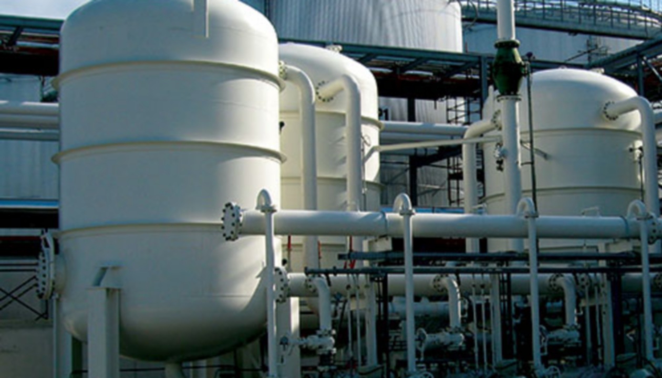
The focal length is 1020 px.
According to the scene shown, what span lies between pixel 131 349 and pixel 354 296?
12.6 ft

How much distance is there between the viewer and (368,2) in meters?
26.0

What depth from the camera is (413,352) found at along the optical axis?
13.5 meters

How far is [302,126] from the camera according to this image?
1570 centimetres

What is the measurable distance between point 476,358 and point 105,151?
6114 millimetres

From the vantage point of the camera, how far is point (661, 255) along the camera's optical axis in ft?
51.7

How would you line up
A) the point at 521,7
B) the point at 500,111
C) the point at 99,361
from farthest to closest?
the point at 521,7
the point at 500,111
the point at 99,361

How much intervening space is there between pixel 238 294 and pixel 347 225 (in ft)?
5.76

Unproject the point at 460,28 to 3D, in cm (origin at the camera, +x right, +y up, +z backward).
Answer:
(362, 449, -2852)

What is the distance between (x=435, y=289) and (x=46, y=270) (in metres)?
5.80

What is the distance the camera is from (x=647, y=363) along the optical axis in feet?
49.3

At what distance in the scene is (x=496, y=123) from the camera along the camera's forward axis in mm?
18234

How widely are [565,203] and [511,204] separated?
2.79m

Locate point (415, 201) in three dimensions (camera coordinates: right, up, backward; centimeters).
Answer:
(222, -32, -2664)

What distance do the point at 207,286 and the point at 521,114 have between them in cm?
784

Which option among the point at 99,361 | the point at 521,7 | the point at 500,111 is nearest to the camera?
the point at 99,361

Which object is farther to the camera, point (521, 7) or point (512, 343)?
point (521, 7)

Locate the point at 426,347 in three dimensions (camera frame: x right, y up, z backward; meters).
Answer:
(1.40, -2.32, -14.91)

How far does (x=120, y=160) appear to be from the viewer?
1328 cm

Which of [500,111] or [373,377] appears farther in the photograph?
[500,111]

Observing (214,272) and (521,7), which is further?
(521,7)

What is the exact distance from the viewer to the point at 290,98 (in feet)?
56.9

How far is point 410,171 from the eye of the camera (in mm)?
26703
